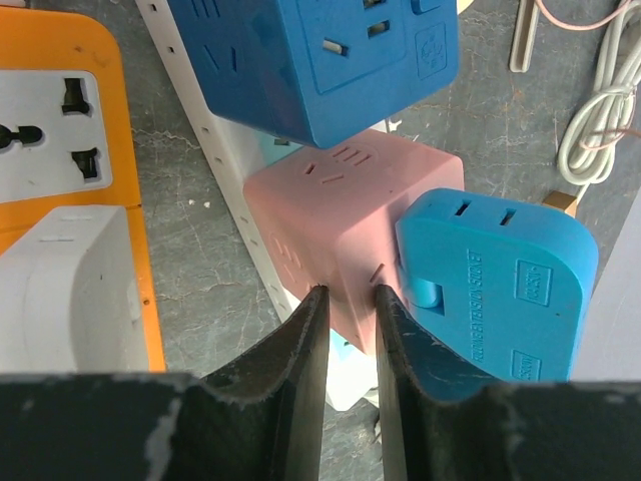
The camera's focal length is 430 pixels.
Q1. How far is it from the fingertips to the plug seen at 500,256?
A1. 0.056 metres

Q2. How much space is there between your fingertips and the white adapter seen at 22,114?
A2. 0.107 metres

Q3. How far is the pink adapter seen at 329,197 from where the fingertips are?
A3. 0.035 metres

